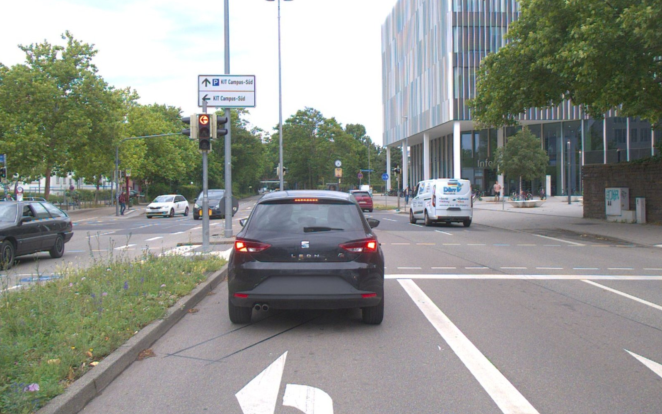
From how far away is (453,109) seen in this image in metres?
70.3

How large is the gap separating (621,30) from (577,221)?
1029 cm

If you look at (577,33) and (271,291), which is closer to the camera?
(271,291)

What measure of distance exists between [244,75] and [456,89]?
53.3m

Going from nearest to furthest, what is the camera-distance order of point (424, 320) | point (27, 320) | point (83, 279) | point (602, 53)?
point (27, 320) < point (424, 320) < point (83, 279) < point (602, 53)

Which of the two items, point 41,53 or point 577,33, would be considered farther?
point 41,53

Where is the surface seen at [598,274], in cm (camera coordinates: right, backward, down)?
(465, -1163, 112)

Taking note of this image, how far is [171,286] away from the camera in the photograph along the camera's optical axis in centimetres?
892

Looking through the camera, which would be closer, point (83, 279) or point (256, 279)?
point (256, 279)

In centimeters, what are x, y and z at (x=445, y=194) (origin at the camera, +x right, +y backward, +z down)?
(479, -2794, -52)

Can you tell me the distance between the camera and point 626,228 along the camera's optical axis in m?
23.7

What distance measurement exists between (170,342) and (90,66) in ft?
157

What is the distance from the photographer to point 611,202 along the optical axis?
2786cm

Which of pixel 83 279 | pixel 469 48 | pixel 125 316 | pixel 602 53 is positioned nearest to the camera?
pixel 125 316

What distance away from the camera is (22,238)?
14880 millimetres

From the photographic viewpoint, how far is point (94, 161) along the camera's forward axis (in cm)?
6138

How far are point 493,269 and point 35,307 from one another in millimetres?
8102

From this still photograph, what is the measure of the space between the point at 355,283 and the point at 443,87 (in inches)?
2687

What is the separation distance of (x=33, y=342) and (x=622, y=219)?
25.8 meters

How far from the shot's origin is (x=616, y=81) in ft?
66.3

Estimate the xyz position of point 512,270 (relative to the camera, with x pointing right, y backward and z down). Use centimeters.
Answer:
(336, -1242, 112)

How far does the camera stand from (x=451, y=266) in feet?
42.4

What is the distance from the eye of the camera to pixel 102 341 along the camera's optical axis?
582cm
